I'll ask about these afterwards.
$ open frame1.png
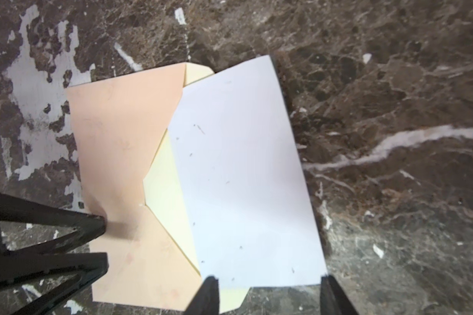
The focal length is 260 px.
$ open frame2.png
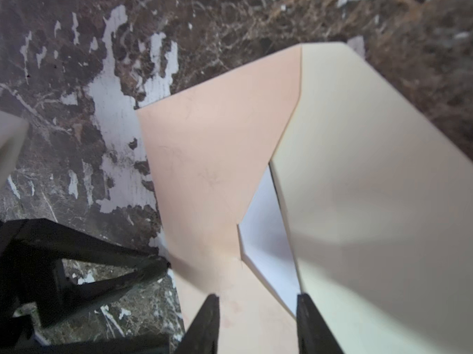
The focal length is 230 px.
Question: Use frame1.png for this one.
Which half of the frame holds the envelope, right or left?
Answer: left

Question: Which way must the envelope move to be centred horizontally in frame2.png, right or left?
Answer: left

